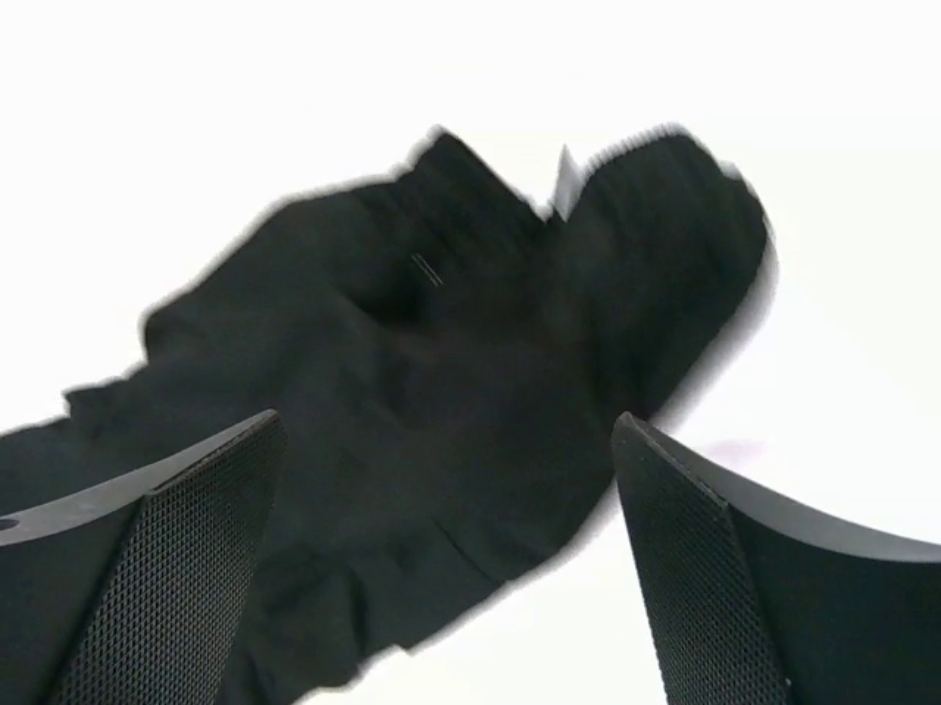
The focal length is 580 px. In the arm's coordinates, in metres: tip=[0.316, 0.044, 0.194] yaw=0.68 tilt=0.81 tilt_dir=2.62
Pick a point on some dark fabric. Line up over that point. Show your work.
Dark fabric: pixel (449, 345)
Where the gripper would land: (559, 358)
Error right in the picture ≈ -0.059 m
Error up in the picture ≈ 0.003 m
Picture right, in the arm's axes = (cos(yaw), sin(yaw)) = (cos(0.68), sin(0.68)) = (0.778, 0.629)
Picture up, in the arm's axes = (-sin(yaw), cos(yaw)) = (-0.629, 0.778)
Move = error right × picture right + error up × picture up = -0.059 × (0.778, 0.629) + 0.003 × (-0.629, 0.778) = (-0.048, -0.035) m
Goal = tip + move = (0.316, 0.044) + (-0.048, -0.035) = (0.268, 0.009) m
Distance to move = √((-0.048)² + (-0.035)²) = 0.059 m
Lined up before the move (within 0.02 m)? 0.059 ≥ 0.02, so no
